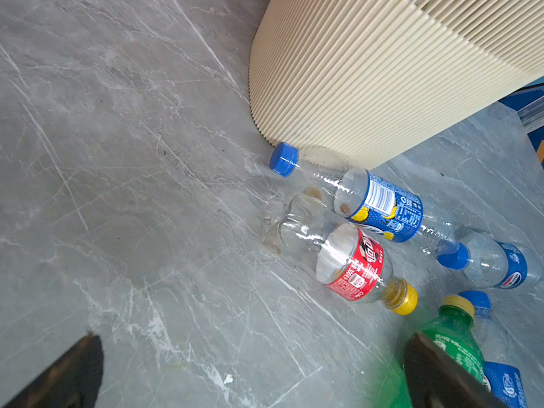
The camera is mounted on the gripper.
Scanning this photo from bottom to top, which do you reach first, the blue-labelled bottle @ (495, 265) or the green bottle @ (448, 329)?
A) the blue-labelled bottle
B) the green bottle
B) the green bottle

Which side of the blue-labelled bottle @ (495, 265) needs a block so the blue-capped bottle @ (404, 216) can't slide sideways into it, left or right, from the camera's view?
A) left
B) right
A) left

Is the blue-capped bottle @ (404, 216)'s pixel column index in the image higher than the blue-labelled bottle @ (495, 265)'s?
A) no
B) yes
A) no

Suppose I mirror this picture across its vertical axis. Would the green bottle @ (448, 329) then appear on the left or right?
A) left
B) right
A) left

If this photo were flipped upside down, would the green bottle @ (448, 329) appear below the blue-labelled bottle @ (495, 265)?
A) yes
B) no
B) no

